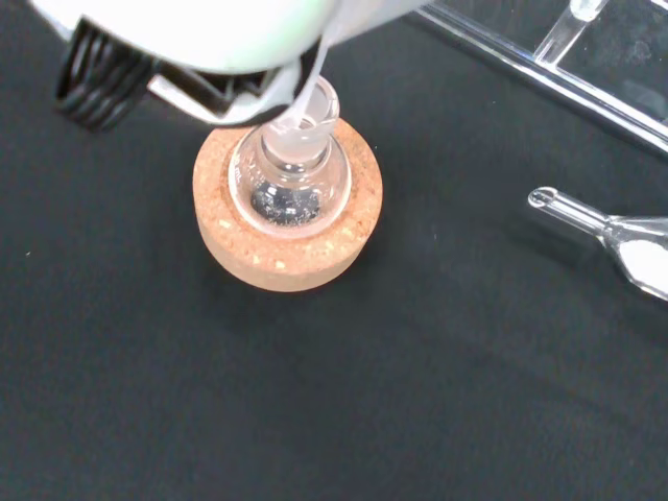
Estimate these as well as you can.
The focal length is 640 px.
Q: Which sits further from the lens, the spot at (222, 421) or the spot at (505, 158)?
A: spot at (505, 158)
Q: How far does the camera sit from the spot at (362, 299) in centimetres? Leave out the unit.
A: 28.3
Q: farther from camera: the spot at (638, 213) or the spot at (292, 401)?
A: spot at (638, 213)
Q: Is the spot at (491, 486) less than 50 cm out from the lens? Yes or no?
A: Yes
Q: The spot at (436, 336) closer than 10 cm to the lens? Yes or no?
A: No
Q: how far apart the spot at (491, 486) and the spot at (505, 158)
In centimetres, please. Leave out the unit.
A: 15.5
